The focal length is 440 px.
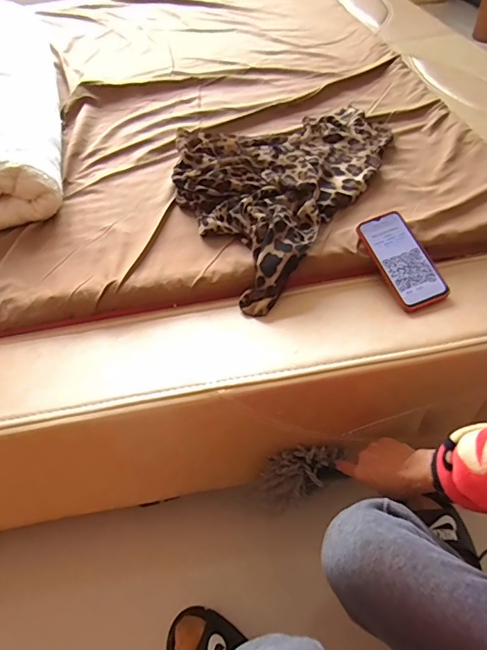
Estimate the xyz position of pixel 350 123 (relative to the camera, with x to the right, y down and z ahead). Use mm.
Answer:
(240, -452, 992)

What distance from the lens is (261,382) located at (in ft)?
1.965

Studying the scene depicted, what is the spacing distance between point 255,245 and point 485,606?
1.750ft

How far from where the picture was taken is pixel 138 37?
162.6cm

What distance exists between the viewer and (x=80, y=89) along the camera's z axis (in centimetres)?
122.5

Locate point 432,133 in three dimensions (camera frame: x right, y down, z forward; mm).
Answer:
(411, -415, 962)

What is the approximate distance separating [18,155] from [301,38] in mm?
1092

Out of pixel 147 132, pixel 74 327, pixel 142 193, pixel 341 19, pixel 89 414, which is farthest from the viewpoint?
pixel 341 19

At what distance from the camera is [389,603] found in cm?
43.6

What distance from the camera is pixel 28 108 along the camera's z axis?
3.548ft

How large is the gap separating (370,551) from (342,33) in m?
1.534

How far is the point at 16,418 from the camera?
59.8cm

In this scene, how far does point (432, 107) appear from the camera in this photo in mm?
1019

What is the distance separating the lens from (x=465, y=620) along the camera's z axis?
41.1 centimetres

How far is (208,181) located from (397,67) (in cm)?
75.0

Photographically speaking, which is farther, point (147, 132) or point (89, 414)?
point (147, 132)

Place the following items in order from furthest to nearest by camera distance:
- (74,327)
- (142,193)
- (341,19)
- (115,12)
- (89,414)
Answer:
1. (115,12)
2. (341,19)
3. (142,193)
4. (74,327)
5. (89,414)

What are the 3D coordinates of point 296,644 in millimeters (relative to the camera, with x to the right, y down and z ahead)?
(45, 270, 376)

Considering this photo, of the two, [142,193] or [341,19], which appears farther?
[341,19]

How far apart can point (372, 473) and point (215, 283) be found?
1.195 feet

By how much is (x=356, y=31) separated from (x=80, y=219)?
1.106m

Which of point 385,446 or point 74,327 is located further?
point 74,327

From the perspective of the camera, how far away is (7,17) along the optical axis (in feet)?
4.667
